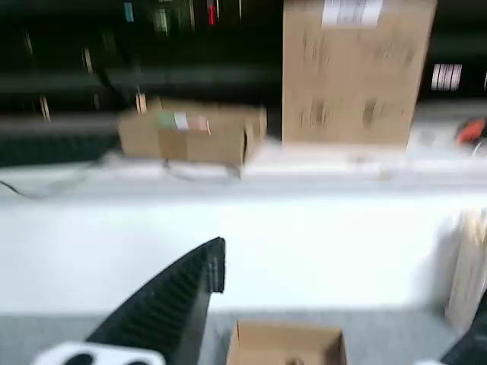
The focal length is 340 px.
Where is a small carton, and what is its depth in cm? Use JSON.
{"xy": [190, 133], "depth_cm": 43.1}
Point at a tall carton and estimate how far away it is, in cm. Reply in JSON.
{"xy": [354, 72], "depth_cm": 45.1}
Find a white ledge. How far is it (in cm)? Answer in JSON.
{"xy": [243, 251], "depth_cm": 55.5}
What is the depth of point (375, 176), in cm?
50.0
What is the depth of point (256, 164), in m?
0.458
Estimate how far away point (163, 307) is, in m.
0.091
